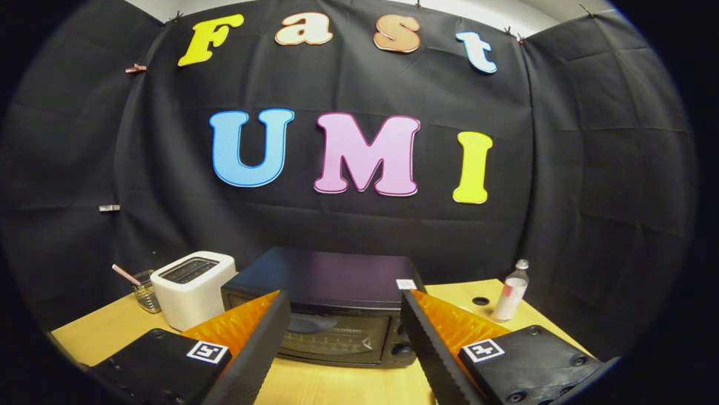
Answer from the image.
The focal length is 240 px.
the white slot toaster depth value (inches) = 12.9
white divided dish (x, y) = not in view
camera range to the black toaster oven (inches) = 11.9
